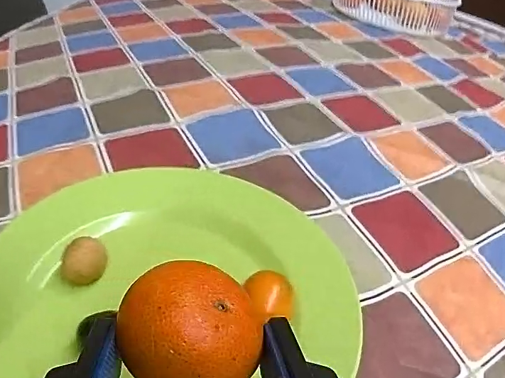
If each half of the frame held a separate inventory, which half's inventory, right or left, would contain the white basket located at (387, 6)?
right
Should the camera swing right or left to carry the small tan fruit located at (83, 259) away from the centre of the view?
right
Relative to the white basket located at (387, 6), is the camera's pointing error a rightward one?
no
